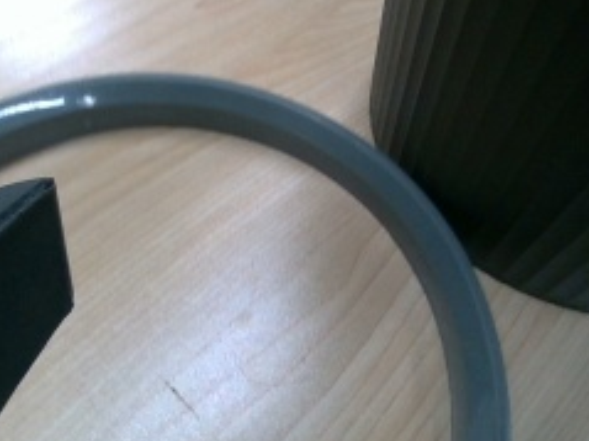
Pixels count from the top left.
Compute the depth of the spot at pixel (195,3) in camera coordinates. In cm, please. around 29.4 cm
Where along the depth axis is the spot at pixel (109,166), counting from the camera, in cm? around 23.6 cm
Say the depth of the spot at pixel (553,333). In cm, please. around 20.5 cm
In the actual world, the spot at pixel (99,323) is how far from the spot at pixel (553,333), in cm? around 17.2 cm
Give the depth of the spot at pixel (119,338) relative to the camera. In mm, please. around 197 mm
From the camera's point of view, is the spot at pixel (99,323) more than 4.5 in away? yes
